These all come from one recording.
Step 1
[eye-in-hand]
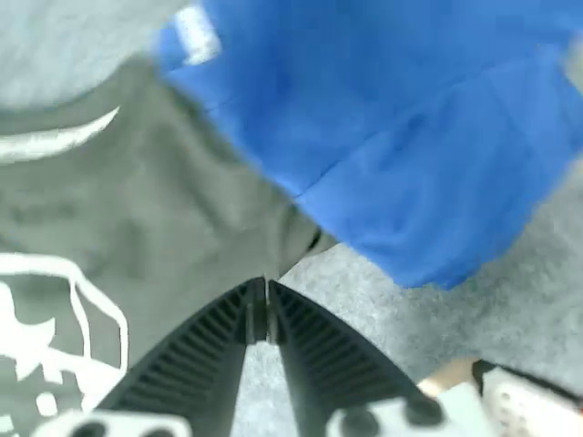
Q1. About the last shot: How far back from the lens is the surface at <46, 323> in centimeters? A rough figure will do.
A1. 22

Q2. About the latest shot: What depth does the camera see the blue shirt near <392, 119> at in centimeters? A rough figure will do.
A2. 20

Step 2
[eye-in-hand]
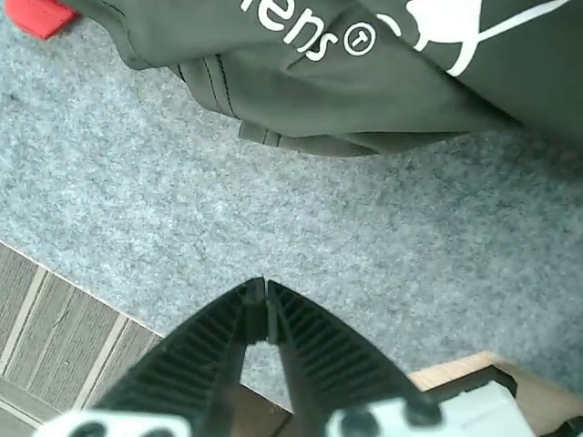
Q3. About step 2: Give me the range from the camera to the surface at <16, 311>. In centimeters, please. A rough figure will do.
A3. 96

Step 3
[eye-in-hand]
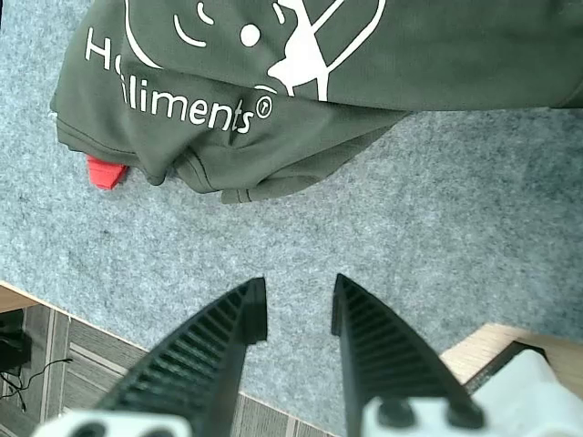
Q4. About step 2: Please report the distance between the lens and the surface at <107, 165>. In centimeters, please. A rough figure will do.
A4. 21

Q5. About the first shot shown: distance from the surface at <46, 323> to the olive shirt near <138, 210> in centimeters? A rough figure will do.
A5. 8

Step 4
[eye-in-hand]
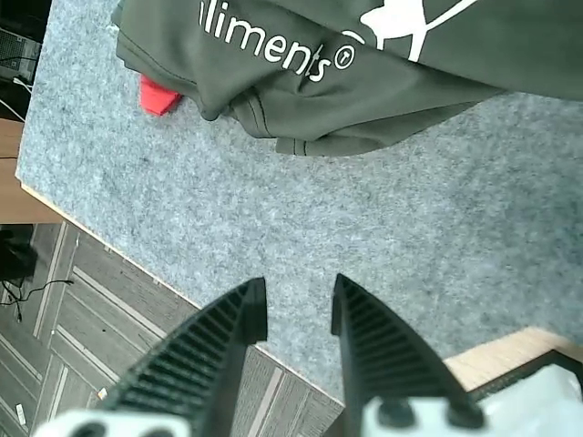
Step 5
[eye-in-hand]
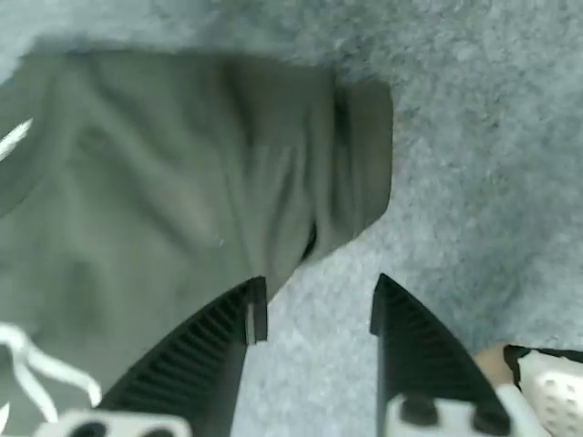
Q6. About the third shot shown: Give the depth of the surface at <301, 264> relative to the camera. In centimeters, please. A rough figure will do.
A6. 24

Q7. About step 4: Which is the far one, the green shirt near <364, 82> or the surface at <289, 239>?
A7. surface at <289, 239>

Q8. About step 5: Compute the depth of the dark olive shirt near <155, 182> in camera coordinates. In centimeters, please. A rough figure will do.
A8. 17

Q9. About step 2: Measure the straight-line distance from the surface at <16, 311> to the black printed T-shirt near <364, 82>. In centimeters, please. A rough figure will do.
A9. 107

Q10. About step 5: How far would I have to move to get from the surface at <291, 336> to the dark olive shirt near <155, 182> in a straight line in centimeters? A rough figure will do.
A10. 10

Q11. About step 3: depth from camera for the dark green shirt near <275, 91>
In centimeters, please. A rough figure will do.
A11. 21

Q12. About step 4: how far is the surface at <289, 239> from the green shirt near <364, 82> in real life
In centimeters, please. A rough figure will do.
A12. 10

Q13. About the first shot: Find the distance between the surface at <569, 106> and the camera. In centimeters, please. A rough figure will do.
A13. 19

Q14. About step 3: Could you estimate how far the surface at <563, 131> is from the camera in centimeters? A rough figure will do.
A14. 19

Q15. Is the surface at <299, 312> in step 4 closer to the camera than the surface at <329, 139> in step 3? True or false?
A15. false

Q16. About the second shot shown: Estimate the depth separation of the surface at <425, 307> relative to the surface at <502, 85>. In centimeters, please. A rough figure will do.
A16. 5

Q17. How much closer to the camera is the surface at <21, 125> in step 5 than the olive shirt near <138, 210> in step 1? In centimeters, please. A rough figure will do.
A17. 4

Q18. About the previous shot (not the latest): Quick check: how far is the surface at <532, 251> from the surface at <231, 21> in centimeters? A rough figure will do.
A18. 18

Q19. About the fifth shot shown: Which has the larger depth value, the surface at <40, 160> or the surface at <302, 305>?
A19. surface at <302, 305>

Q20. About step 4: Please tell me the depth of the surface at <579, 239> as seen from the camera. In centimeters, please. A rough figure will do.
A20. 18

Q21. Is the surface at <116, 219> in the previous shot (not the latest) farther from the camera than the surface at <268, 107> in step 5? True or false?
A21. true

